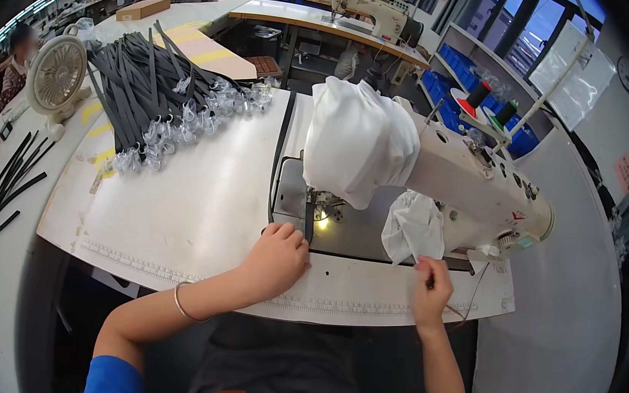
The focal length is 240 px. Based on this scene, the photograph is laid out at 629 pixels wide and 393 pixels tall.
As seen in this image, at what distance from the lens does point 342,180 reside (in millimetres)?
248

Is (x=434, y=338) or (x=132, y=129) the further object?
(x=132, y=129)

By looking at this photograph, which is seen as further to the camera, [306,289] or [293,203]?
[293,203]

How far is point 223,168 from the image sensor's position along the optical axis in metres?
0.401

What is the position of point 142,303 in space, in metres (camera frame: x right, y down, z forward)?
(-0.204, 0.125, 0.201)

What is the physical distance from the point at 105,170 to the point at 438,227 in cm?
66.1

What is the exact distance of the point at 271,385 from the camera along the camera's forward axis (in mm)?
326

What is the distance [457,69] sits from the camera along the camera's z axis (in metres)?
1.722

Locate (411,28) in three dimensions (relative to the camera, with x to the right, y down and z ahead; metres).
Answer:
(0.630, -1.069, 1.109)

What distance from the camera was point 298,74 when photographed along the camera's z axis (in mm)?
1667

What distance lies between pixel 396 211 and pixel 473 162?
0.219m

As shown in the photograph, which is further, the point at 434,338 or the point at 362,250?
the point at 362,250

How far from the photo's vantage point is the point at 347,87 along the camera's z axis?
0.214 metres

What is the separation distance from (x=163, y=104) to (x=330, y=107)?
411mm

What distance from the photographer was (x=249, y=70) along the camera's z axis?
1.922 ft

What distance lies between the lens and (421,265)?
310mm

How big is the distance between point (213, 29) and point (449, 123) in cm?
189.8

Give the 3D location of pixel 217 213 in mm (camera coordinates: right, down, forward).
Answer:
(-155, 26, 352)

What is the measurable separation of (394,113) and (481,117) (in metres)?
0.430

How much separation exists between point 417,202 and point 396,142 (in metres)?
0.234

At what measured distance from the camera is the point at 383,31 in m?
1.086
